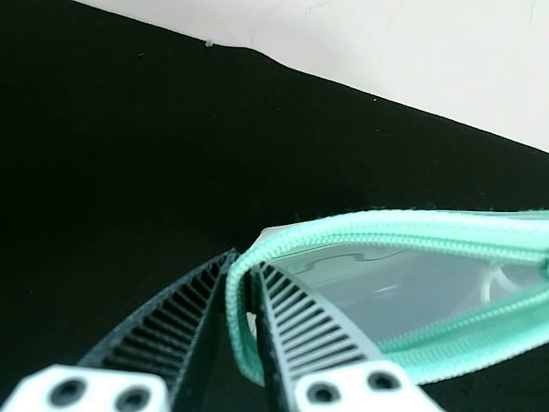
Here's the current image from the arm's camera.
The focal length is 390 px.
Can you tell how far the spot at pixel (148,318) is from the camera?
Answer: approximately 96 mm
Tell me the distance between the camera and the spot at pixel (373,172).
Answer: approximately 303 mm
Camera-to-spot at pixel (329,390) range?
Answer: approximately 75 mm
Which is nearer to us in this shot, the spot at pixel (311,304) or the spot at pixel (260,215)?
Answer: the spot at pixel (311,304)
